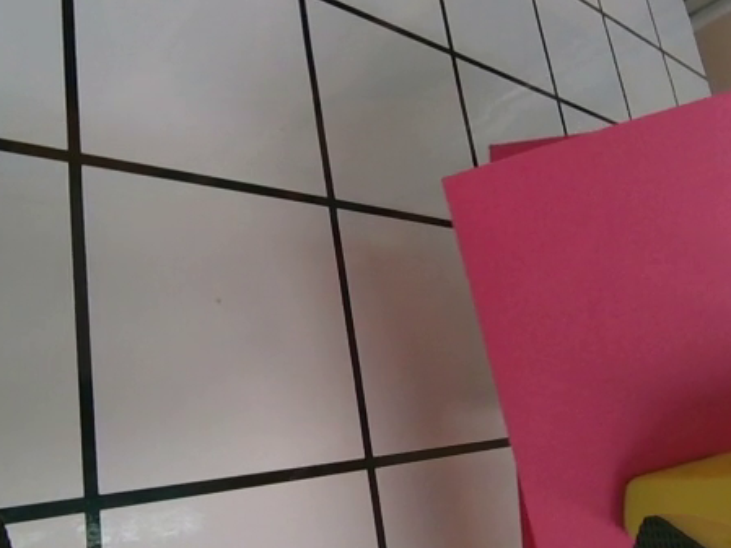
Input: Next: pixel <135, 504> or pixel <150, 142>, which is closer to the camera?
Output: Pixel <135, 504>
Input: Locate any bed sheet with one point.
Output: The camera can't see the bed sheet from here.
Input: does the sheet at <640, 321> sit closer to the lens than pixel <355, 67> does
(Y/N)
Output: Y
